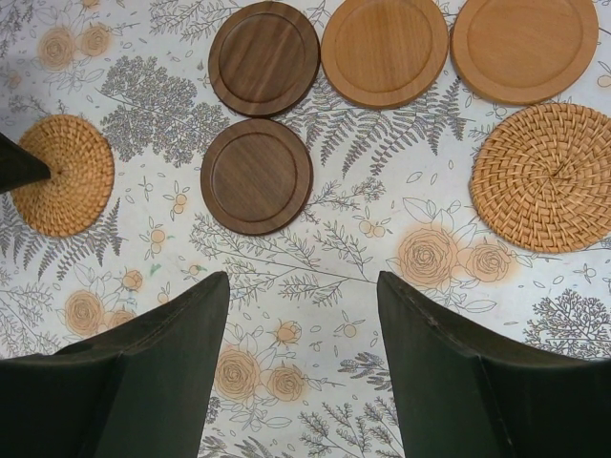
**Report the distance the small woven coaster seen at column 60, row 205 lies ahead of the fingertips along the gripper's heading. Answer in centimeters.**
14.5 centimeters

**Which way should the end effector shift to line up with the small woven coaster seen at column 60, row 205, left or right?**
left

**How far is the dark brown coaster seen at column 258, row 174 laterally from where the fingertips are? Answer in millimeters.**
left: 35 millimeters

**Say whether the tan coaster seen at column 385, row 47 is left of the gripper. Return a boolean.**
false

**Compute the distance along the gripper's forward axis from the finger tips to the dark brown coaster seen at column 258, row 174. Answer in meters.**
0.137 meters

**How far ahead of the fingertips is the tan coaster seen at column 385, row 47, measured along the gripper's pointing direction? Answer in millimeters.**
194 millimeters

